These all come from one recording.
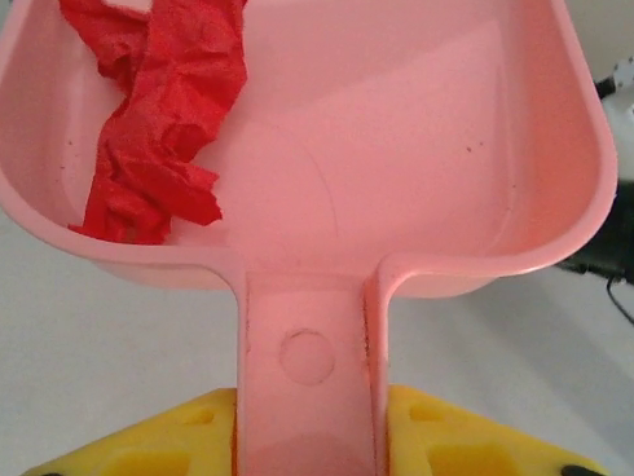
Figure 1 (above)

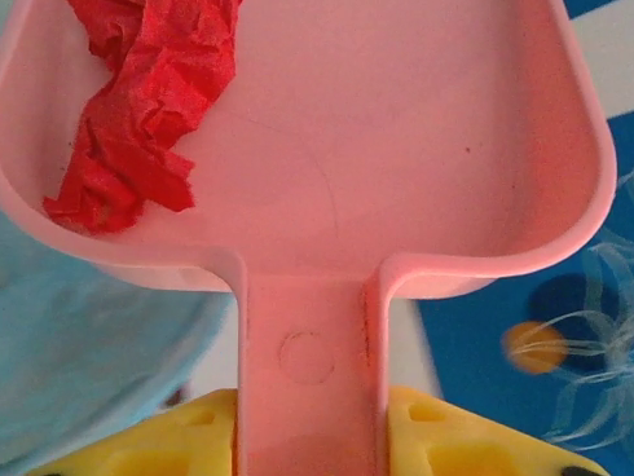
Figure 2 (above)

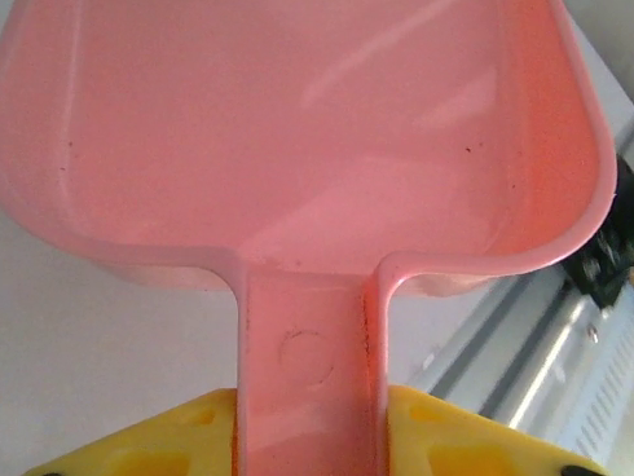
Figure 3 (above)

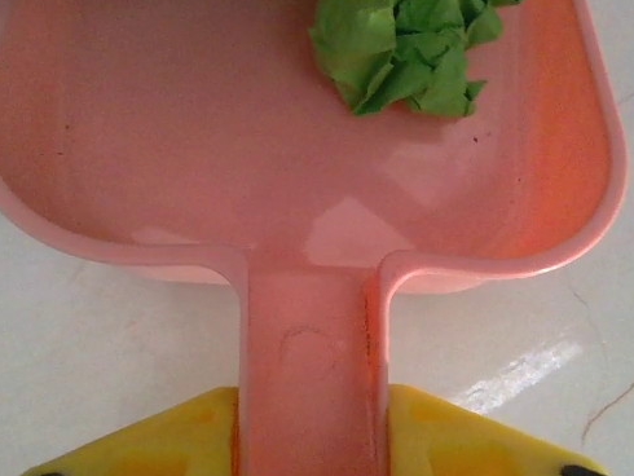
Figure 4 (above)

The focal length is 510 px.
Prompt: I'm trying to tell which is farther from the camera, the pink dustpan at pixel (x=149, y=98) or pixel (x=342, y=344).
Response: The pink dustpan at pixel (x=149, y=98) is farther.

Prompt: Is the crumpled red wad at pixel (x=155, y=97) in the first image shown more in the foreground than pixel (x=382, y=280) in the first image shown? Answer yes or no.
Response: no

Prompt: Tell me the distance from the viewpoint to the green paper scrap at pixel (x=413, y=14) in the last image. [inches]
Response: Around 5.0 inches.

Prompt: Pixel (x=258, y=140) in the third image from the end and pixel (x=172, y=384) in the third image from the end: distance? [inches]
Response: Estimated: 3.1 inches.

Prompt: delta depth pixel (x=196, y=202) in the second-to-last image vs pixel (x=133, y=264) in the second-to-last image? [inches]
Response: It's 1.8 inches farther away.

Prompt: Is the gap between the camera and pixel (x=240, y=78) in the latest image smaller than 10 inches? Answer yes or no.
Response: yes

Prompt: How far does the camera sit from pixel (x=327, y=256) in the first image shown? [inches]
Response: I'd estimate 5.2 inches.

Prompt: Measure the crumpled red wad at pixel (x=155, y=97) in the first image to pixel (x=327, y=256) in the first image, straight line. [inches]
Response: That's roughly 2.3 inches.

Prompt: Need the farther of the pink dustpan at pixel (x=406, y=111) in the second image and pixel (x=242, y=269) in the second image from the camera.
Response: The pink dustpan at pixel (x=406, y=111) in the second image is further.

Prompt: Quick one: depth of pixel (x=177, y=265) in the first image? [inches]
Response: Pixel (x=177, y=265) in the first image sits about 3.5 inches away.

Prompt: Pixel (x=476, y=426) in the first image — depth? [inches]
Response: Around 3.1 inches.

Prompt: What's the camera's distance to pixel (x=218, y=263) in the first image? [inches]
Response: Estimated at 3.5 inches.

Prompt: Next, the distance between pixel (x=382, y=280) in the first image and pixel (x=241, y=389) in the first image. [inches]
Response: That's roughly 1.2 inches.

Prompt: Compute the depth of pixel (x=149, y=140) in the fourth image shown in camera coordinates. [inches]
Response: I'd say 5.4 inches.

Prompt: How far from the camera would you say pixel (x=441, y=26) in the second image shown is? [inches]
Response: Approximately 6.2 inches.

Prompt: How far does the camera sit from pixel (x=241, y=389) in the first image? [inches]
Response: It's 3.2 inches away.

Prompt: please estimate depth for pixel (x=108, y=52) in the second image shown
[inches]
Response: That's 5.2 inches.

